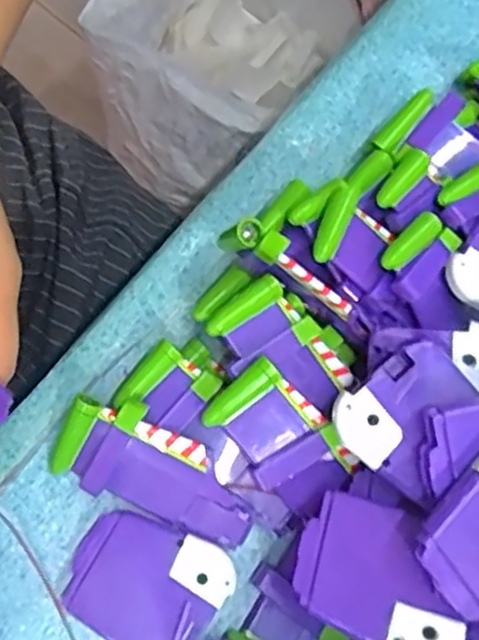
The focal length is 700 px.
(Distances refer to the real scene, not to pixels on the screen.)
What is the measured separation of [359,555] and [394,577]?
0.014 metres

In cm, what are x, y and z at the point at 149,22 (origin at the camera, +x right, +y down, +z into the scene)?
(-11.1, -36.7, 83.1)

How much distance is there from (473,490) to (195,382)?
0.121 m

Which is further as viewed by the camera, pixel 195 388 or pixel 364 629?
pixel 195 388

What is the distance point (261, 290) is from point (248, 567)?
0.121 m

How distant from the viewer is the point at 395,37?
40.3 cm

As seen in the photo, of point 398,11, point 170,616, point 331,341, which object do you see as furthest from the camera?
point 398,11

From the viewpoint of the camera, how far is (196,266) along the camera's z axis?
34.9cm

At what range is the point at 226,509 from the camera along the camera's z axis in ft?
1.000

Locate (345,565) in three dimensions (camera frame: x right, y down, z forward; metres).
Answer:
(0.039, 0.092, 0.275)

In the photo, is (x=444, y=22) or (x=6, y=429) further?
(x=444, y=22)

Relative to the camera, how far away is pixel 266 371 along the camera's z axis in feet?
0.963

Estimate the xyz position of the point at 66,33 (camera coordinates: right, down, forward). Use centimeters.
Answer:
(-31.7, -52.6, 122.7)

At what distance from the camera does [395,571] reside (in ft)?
0.893

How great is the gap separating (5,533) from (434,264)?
0.224m

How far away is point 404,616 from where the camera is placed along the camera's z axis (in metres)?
0.263

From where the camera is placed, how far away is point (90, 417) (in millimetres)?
300

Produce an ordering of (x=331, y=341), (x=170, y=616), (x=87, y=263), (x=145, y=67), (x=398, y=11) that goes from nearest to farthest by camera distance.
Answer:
1. (x=170, y=616)
2. (x=331, y=341)
3. (x=398, y=11)
4. (x=87, y=263)
5. (x=145, y=67)

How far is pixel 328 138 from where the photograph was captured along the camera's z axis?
0.378 m

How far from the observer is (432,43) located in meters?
0.403

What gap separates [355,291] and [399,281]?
0.061 feet

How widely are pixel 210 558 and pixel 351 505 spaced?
0.212ft

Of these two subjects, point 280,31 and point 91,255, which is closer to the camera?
point 91,255
